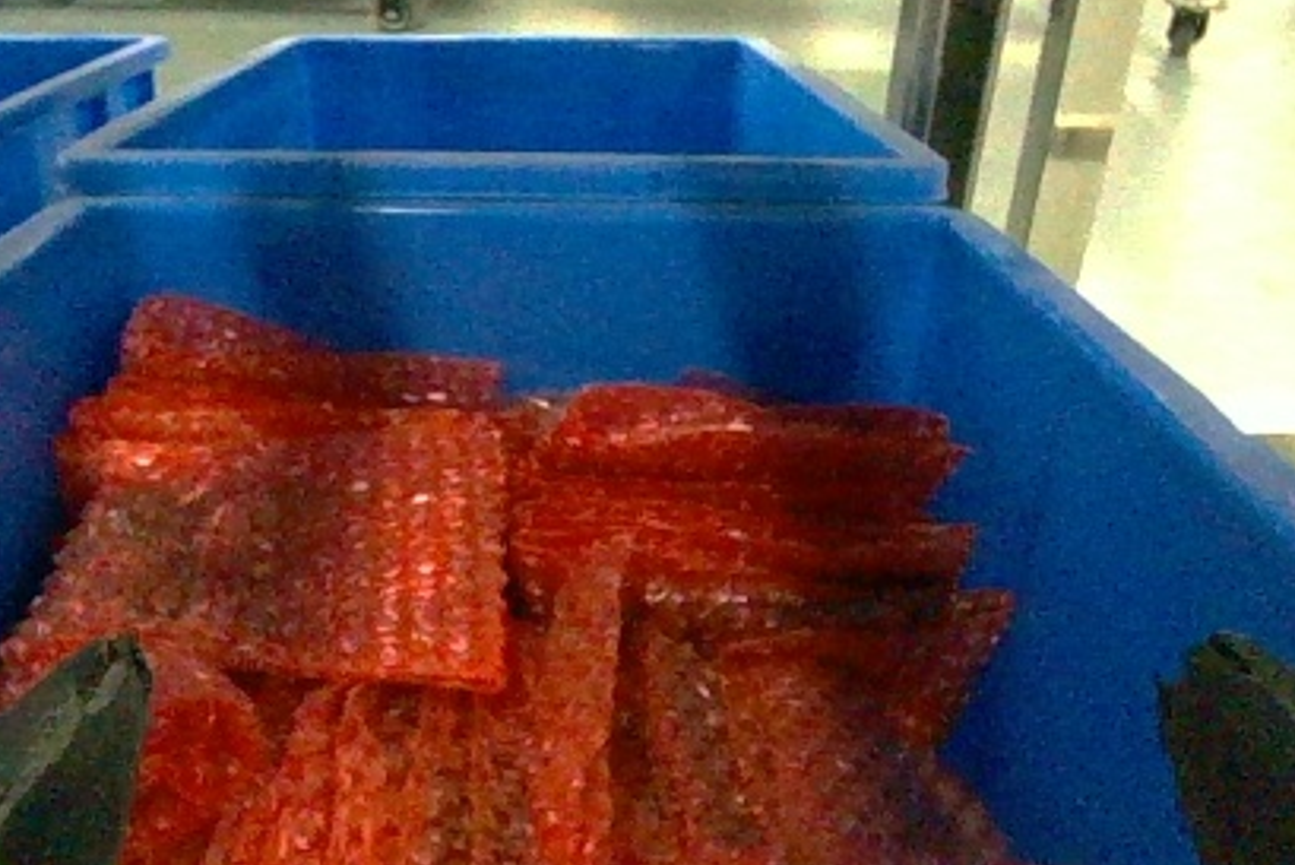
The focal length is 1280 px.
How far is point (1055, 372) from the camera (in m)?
0.373
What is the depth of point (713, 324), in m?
0.506
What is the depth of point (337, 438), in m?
0.423
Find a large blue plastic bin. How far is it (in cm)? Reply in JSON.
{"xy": [675, 121], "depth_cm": 92.9}
